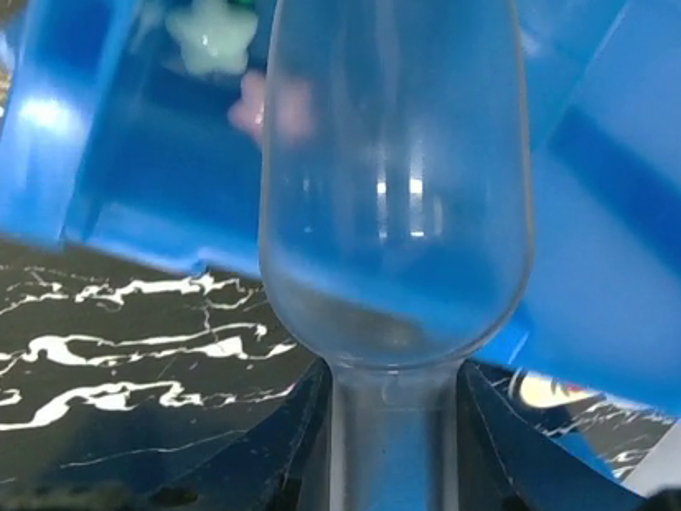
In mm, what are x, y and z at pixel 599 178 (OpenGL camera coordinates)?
(79, 24, -192)

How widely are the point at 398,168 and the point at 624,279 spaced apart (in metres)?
0.094

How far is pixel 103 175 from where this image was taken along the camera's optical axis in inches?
5.76

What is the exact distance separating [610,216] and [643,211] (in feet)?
0.040

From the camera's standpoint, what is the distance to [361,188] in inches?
4.51

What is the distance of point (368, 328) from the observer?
117 mm

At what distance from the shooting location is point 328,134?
0.118m

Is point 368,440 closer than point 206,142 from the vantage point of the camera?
Yes

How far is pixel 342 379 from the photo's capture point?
0.398 ft

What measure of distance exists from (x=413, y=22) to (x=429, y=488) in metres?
0.086

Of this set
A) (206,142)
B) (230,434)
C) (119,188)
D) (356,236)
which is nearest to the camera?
(356,236)

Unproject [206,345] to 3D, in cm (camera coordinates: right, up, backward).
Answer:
(-6.4, -4.4, -32.0)

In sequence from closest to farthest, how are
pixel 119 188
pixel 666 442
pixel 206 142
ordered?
pixel 119 188 < pixel 206 142 < pixel 666 442

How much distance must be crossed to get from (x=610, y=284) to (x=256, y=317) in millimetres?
182

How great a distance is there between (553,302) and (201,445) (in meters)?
0.254

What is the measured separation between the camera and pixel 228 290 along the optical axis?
0.298m

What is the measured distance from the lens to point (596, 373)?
17.0 cm

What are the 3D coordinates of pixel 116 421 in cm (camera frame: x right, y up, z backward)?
(-11.5, -8.5, -34.0)

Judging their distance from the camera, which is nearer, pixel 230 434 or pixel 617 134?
pixel 617 134

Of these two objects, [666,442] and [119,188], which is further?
[666,442]

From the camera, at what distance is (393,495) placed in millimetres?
118

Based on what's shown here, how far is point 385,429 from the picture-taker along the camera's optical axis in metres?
0.120

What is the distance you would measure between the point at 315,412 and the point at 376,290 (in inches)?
0.96
